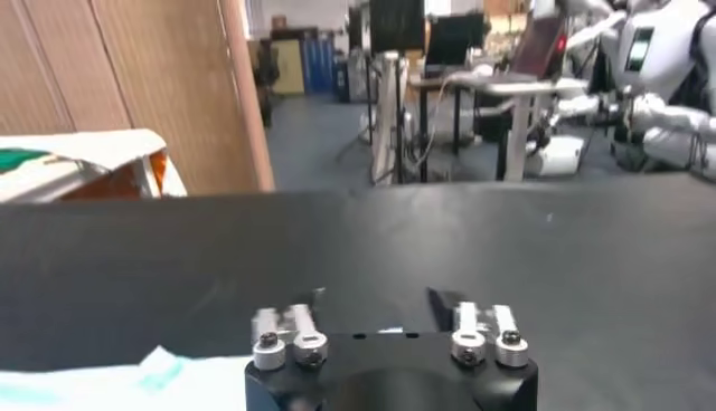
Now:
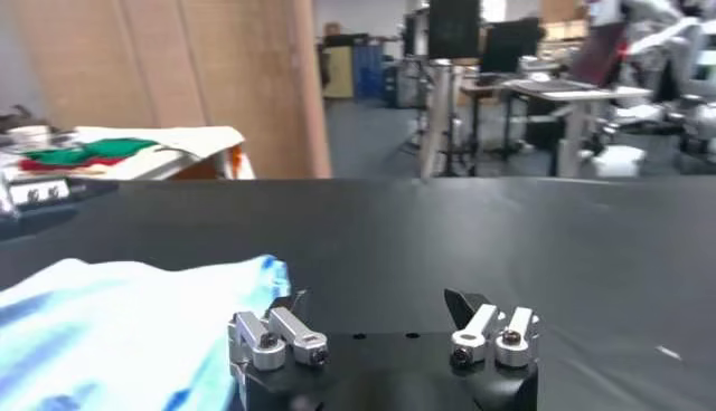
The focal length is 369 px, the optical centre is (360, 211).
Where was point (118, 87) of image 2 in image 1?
[21, 87]
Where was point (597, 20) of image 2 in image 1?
[536, 14]
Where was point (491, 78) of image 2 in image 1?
[438, 71]
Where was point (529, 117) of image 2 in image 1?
[477, 110]
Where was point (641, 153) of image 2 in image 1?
[582, 143]
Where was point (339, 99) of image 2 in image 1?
[290, 95]
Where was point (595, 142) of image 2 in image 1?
[540, 135]
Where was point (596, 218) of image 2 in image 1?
[540, 235]
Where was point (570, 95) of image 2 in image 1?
[513, 89]
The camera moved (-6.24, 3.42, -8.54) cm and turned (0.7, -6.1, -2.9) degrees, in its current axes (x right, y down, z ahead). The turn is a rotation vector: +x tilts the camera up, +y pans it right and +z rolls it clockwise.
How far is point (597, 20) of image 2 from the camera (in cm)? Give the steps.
In image 1: (536, 14)
Lens distortion: small
With the camera's turn undone = (536, 14) rotated by (-0.7, 6.1, 2.9) degrees = (596, 19)
Disparity in x = 596 - 597 = -1 px, too small to triangulate
Depth ~ 231.4 cm
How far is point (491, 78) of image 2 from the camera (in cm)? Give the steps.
In image 1: (438, 71)
Lens distortion: small
With the camera's turn undone = (438, 71) rotated by (-0.7, 6.1, 2.9) degrees = (487, 77)
Disparity in x = 487 - 491 = -4 px, too small to triangulate
Depth ~ 233.9 cm
